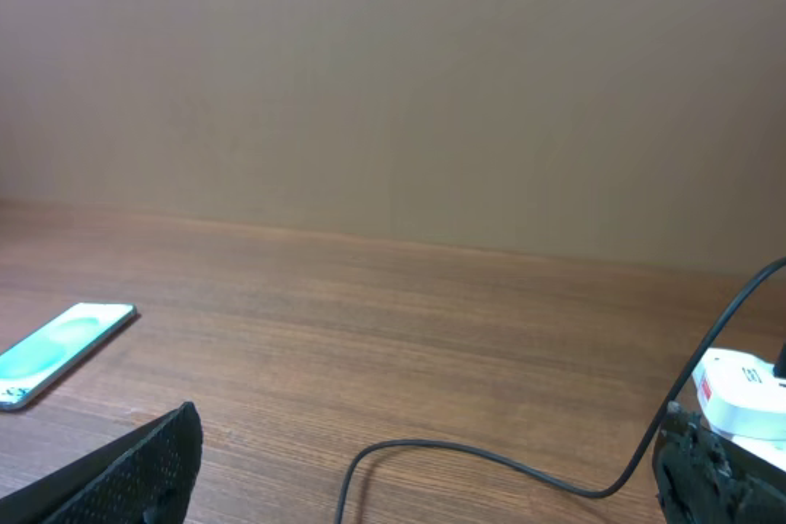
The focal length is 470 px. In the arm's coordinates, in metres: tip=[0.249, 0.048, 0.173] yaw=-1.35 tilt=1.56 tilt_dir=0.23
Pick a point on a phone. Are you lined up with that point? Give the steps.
Phone: at (15, 377)
Spot straight below the gripper: below the picture
Error right in the picture ≈ -0.335 m
Error up in the picture ≈ 0.226 m
Picture right, in the arm's axes = (cos(yaw), sin(yaw)) = (cos(-1.35), sin(-1.35)) = (0.219, -0.976)
Picture up, in the arm's axes = (-sin(yaw), cos(yaw)) = (0.976, 0.219)
Move = error right · picture right + error up · picture up = -0.335 · (0.219, -0.976) + 0.226 · (0.976, 0.219) = (0.147, 0.376) m
Goal = tip + move = (0.249, 0.048) + (0.147, 0.376) = (0.396, 0.424) m
Distance to move = √(0.147² + 0.376²) = 0.404 m
Lined up (within 0.02 m)? 0.404 ≥ 0.02, so no
